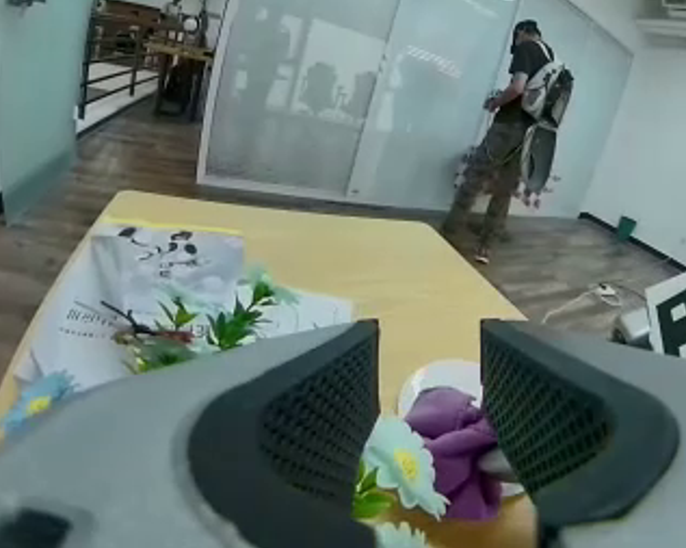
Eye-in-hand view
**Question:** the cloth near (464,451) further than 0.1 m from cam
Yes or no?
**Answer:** Yes

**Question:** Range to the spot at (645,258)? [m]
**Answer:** That's 2.774 m.

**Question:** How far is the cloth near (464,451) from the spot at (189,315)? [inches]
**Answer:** roughly 6.8 in

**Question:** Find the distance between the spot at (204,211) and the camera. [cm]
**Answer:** The camera is 56.0 cm from the spot at (204,211).

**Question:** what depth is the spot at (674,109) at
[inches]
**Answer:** About 85.4 in.

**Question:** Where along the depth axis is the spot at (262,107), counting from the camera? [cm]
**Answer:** That's 198.9 cm.

